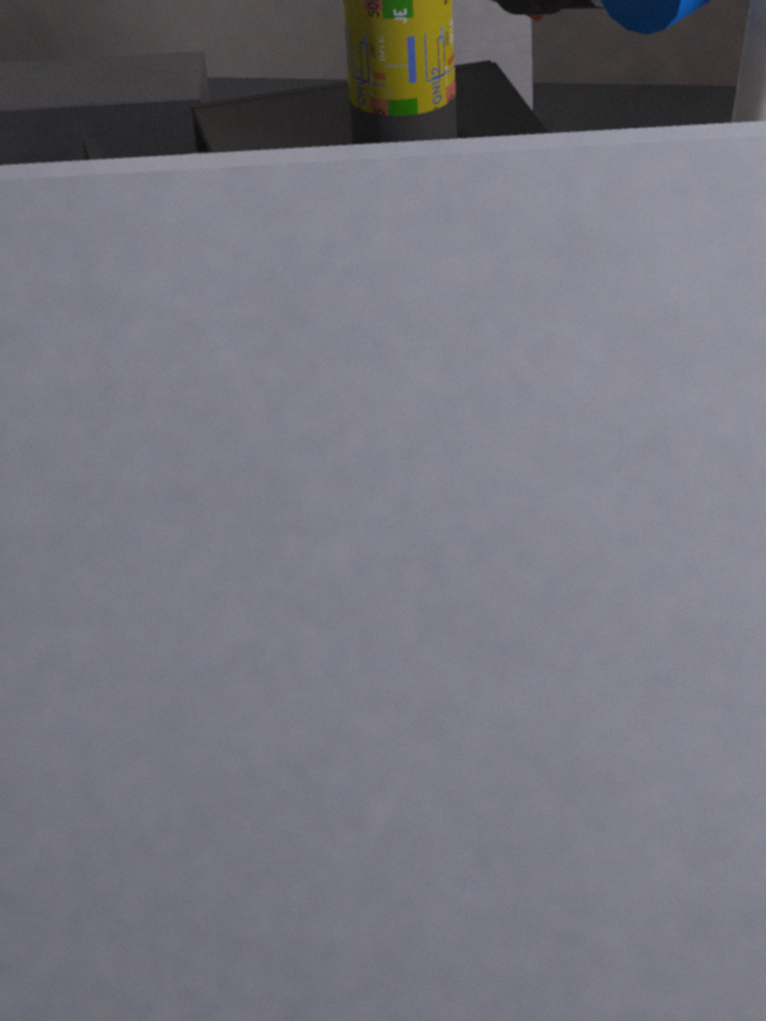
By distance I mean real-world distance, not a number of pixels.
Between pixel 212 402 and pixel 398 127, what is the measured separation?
544 mm

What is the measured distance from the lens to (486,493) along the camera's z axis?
147.2cm

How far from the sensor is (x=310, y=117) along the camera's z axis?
2.00m

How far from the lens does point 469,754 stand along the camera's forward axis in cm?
159.0

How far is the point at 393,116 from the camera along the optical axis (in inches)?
74.67

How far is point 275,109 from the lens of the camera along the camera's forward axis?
2016 millimetres

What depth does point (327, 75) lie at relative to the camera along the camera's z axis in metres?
5.01

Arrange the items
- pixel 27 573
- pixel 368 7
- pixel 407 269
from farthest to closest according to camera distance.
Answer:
pixel 368 7 > pixel 27 573 > pixel 407 269

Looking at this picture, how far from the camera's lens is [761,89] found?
1957 mm

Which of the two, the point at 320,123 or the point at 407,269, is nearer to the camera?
the point at 407,269

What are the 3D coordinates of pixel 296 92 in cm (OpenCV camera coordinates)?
(-7.5, -36.5, 204.3)

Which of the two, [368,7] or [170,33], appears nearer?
[368,7]

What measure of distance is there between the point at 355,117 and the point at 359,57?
57 mm

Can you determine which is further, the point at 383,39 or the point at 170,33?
the point at 170,33

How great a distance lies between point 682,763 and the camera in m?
1.60

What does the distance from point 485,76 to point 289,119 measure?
184mm

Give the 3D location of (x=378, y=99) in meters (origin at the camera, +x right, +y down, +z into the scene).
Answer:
(-0.004, -0.332, 1.892)

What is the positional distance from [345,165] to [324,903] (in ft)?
1.88

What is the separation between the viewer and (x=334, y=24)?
4.94m

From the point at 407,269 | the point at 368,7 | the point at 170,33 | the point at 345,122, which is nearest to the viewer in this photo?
the point at 407,269

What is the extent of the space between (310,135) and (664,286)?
0.65 m

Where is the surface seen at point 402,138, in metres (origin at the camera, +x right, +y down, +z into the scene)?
(0.016, -0.303, 1.907)

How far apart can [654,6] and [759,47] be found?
0.09m
